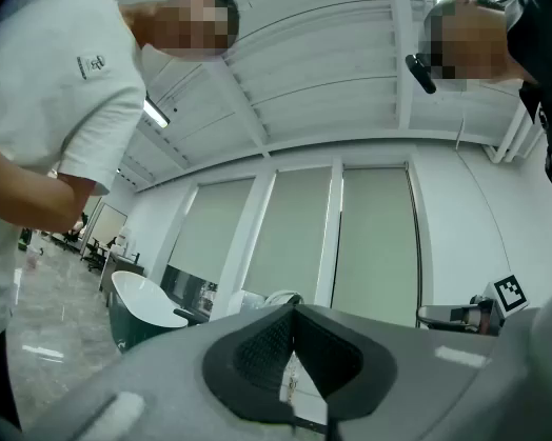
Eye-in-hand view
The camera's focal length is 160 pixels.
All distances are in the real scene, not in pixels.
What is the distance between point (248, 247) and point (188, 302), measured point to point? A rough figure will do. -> My estimate is 1.3 m.
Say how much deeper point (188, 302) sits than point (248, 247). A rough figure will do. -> Just about 0.3 m.
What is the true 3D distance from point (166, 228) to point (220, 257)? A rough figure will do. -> Roughly 1.3 m.
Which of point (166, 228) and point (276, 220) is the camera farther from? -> Point (166, 228), it's more distant.
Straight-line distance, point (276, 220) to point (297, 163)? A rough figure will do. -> Around 0.8 m, point to point.
